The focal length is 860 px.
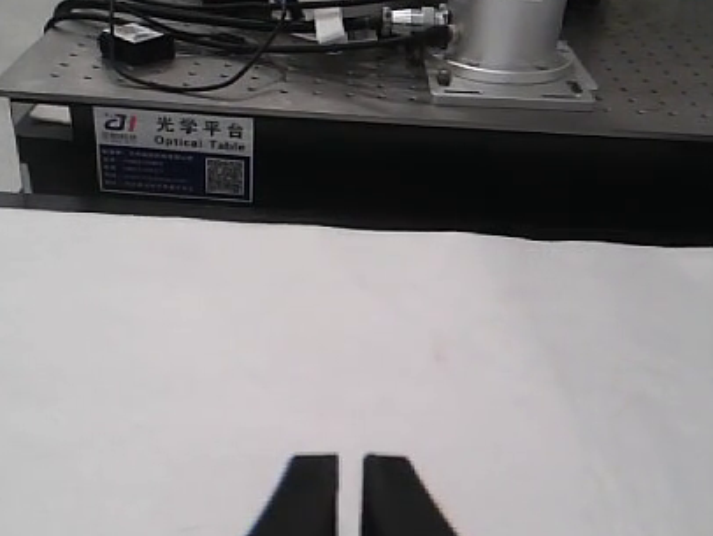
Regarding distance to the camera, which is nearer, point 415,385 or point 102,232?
point 415,385

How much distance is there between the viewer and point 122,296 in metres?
0.499

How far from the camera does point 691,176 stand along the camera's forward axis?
0.641 metres

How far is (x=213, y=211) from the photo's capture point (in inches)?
23.32

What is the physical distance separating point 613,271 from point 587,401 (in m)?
0.141

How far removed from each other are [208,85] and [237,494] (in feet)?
1.153

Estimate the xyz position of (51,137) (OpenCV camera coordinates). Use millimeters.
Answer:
(-219, -93, 626)

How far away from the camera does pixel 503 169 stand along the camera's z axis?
63.7 cm

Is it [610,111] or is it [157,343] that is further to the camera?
[610,111]

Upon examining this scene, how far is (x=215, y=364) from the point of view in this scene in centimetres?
45.4

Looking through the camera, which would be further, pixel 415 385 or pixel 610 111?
pixel 610 111

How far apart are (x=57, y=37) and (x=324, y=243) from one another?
0.979 feet

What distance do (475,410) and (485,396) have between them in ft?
0.044

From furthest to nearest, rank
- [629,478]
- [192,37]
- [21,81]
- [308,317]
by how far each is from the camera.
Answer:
[192,37] > [21,81] > [308,317] > [629,478]

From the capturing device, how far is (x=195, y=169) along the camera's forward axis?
63.9 centimetres

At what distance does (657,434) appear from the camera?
43.3 centimetres

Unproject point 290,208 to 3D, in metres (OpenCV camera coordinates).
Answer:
(-0.050, -0.045, 0.652)

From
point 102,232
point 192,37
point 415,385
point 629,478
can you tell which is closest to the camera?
point 629,478

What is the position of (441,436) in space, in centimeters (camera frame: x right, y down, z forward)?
(4.1, 8.2, 42.0)

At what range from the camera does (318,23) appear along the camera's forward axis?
2.224 ft

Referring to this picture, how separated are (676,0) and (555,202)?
1.388ft

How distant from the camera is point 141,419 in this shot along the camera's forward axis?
41.5 cm

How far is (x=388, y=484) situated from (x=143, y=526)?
28.3cm
